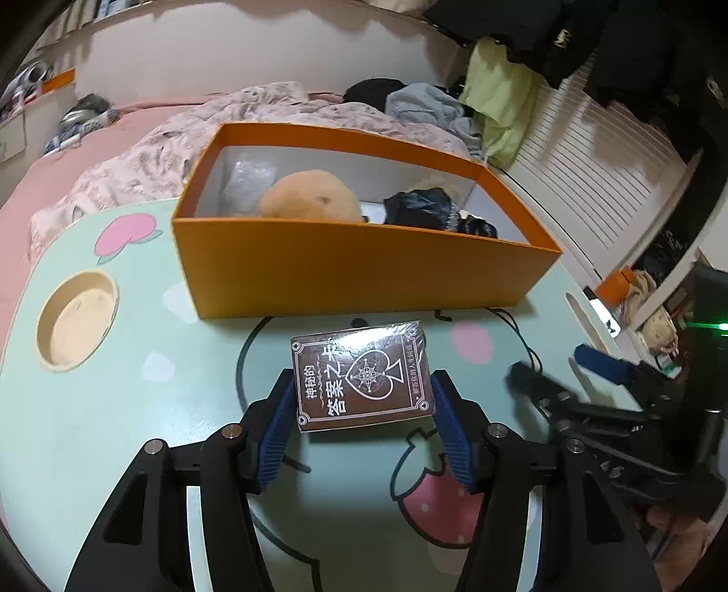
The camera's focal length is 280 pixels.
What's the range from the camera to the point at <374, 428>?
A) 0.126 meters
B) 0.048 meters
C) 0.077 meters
A) 0.126 meters
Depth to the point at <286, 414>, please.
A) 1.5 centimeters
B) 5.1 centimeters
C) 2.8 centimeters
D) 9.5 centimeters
D) 9.5 centimeters
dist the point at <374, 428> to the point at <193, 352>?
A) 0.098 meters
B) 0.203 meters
A) 0.098 meters
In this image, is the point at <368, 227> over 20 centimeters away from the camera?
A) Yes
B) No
B) No
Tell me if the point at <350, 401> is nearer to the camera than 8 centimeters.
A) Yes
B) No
B) No
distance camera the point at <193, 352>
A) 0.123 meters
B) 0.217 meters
A) 0.123 meters
